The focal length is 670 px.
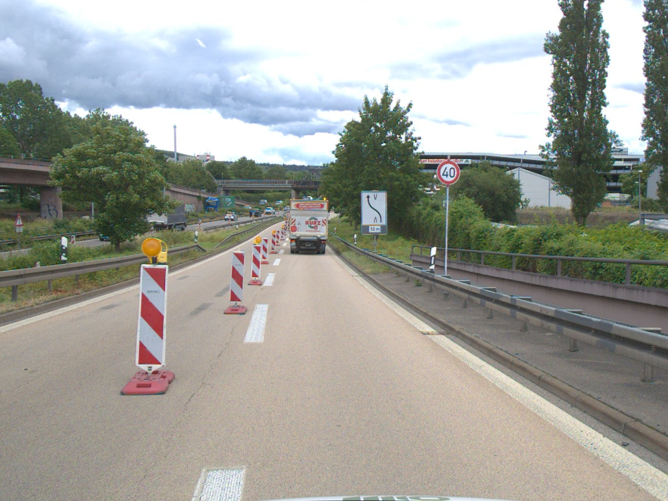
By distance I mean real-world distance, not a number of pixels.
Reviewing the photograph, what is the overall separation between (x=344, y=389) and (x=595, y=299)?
514 centimetres

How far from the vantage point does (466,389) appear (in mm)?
7388

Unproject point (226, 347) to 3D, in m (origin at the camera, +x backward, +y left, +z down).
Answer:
(-10.03, 1.58, 1.37)

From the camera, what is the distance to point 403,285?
2167 cm

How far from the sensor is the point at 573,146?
205ft

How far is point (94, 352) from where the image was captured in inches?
376

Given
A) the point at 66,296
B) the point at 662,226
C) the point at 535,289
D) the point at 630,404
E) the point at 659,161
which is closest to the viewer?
the point at 630,404

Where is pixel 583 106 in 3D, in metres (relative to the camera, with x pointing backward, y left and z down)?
(-60.90, -22.89, -12.57)

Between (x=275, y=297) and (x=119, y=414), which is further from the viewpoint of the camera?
(x=275, y=297)

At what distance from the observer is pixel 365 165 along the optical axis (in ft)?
208

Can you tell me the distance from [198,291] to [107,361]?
11.1m

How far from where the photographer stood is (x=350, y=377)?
7961 mm

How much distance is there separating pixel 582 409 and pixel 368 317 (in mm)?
8116

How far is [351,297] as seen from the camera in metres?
18.9

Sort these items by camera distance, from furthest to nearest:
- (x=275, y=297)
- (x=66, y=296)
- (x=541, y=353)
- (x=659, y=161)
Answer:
(x=659, y=161) → (x=275, y=297) → (x=66, y=296) → (x=541, y=353)

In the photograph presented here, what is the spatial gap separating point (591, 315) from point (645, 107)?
60.6 metres

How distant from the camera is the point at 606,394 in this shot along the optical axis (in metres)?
6.60

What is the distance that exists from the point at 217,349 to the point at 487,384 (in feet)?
13.5

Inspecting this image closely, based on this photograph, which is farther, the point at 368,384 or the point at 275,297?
the point at 275,297

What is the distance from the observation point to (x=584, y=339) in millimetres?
7885

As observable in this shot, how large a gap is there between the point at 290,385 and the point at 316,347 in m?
2.67

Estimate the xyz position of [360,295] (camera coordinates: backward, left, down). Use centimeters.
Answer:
(-1967, -79, 126)

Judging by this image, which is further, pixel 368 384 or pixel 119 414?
pixel 368 384
